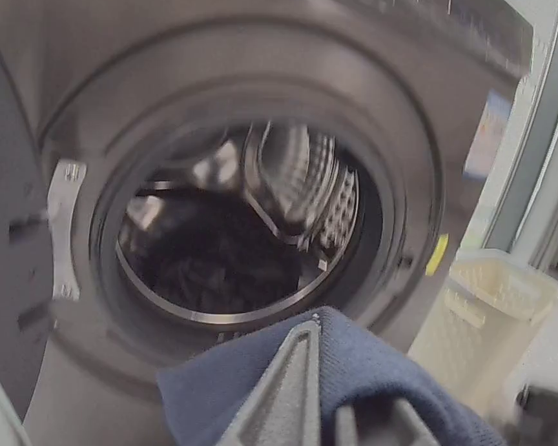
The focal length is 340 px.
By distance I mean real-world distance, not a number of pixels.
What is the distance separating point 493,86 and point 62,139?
0.457 metres

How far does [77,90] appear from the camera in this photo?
0.720 feet

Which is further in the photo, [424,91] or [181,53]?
[424,91]

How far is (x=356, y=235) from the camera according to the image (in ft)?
1.424

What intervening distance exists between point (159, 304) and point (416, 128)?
36.5 cm

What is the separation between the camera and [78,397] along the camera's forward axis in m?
0.349

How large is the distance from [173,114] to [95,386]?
1.025 feet

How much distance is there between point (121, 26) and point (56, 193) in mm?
140

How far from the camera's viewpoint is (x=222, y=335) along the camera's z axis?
0.433 meters

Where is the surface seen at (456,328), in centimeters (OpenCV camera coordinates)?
(38.5, 25.0, 69.1)

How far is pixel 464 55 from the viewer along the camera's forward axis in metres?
0.298

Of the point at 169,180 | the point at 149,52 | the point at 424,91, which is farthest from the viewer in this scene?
the point at 169,180

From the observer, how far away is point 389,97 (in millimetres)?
303

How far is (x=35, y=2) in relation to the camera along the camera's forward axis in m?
0.177

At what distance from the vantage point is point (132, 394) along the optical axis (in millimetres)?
371

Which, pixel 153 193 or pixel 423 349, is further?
pixel 423 349

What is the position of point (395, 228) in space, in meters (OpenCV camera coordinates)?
(0.138, 0.010, 0.390)
